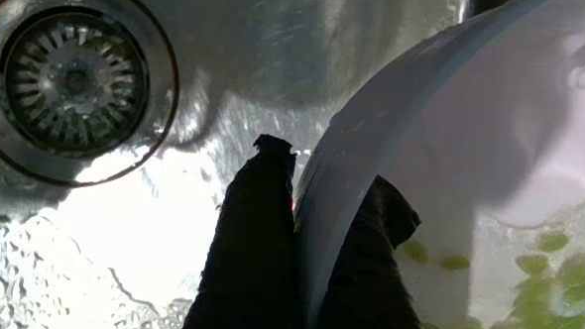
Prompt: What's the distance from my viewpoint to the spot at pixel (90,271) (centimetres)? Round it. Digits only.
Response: 37

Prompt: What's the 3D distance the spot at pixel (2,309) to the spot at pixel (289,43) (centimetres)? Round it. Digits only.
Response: 23

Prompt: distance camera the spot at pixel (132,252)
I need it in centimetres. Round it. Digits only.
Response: 38

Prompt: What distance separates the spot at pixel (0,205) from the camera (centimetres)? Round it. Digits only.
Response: 35

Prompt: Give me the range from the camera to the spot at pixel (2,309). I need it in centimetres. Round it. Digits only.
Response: 36

